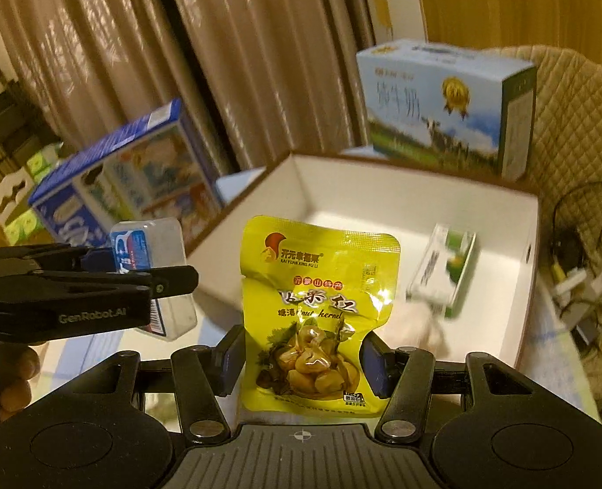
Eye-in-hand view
Prompt: Please report the distance between the lens and the glossy yellow pouch at (318,312). No need to be exact.
Response: 0.14 m

Prompt: Estimate depth: the spot at (269,235). No need to be exact.
Response: 0.15 m

Prompt: For this image, determine the depth of the spot at (188,43). No need to be exact.
Response: 1.24 m

Prompt: Quick one: depth of the spot at (481,159)? No need to be exact.
Response: 0.40 m

Prompt: need distance the glossy yellow pouch at (318,312) to the spot at (541,84)
No need to be exact.
Response: 0.64 m

Prompt: Tell me how far into the scene the spot at (301,22) sits, measured from the camera. No need to be exact.
Response: 1.17 m

